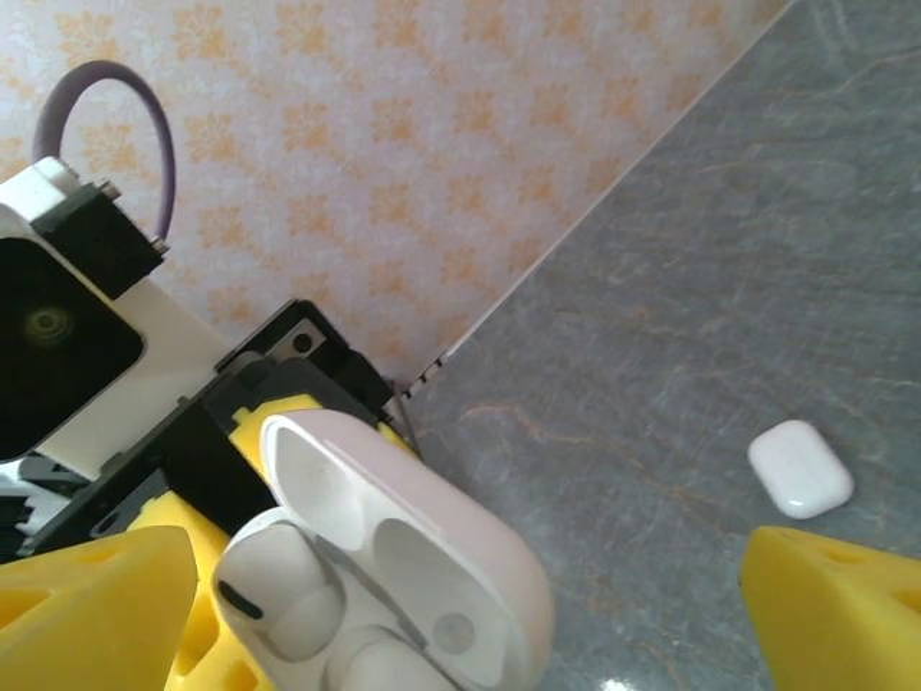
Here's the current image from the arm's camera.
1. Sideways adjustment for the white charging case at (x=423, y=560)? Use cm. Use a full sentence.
The left-right offset of the white charging case with respect to the end effector is 0.6 cm to the left.
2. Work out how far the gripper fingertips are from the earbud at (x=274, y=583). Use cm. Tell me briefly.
The earbud at (x=274, y=583) sits 3.1 cm from the gripper's fingertips.
